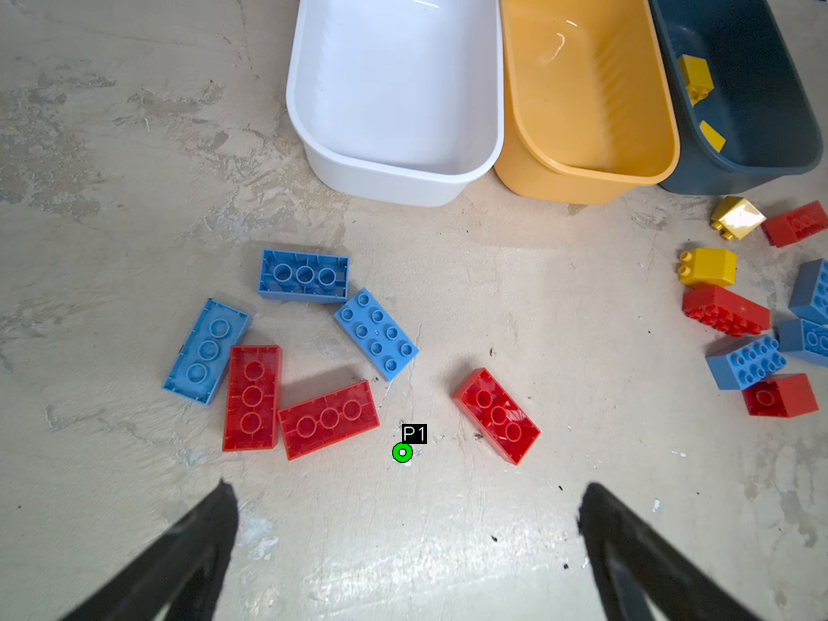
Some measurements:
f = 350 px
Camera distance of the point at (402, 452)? Roughly 26.7 cm.
